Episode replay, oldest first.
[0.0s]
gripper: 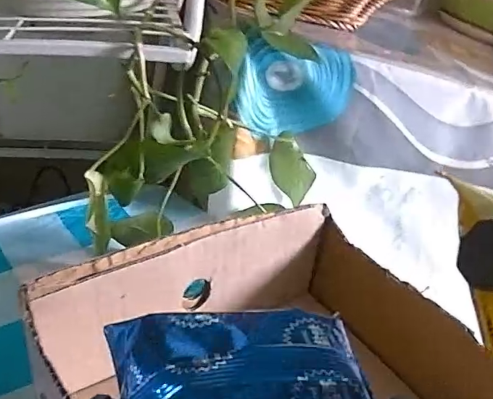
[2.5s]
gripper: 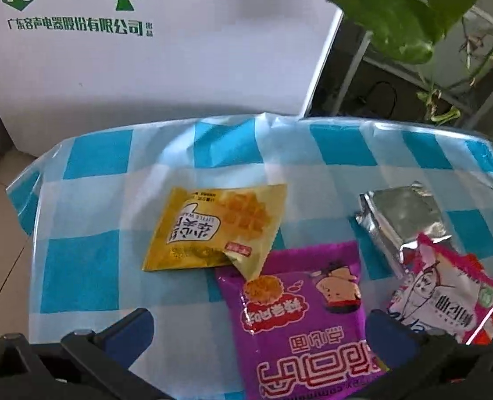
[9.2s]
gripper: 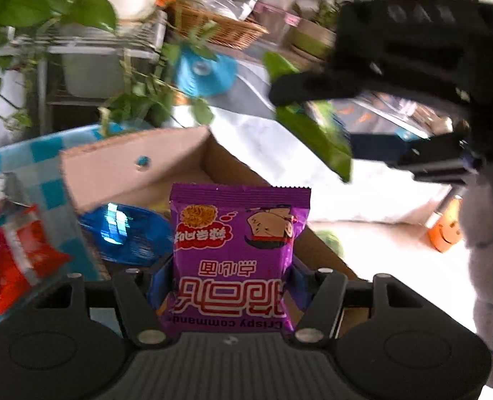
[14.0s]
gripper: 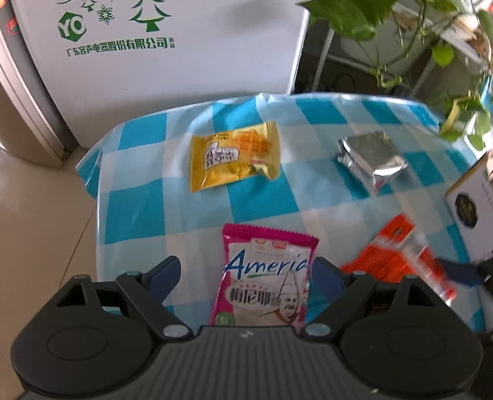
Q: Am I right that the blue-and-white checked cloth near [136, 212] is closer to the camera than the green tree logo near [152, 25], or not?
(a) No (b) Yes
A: b
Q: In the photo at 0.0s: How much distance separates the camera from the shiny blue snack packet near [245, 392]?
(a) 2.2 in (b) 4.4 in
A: b
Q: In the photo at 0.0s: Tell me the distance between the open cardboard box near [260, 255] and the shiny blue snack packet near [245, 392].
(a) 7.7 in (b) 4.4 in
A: a
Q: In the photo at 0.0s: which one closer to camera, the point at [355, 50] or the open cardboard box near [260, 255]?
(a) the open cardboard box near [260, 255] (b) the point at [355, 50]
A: a
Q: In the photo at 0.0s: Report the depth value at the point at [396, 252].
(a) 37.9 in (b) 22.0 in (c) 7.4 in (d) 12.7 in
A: b
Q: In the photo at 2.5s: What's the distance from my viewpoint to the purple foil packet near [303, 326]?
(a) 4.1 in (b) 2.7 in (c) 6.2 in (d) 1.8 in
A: c
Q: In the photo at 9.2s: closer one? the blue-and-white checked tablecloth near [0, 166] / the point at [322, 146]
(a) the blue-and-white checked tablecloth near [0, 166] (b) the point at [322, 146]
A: b
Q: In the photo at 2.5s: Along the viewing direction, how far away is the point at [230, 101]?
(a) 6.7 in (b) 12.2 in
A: b
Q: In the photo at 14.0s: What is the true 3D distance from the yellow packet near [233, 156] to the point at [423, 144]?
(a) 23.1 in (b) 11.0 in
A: b
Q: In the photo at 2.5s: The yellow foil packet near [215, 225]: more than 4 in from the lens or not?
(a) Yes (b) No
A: a
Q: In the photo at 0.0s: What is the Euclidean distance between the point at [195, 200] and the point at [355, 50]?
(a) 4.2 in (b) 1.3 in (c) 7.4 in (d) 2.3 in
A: c
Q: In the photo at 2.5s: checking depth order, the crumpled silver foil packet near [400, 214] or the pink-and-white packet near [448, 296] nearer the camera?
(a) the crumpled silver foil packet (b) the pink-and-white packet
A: b
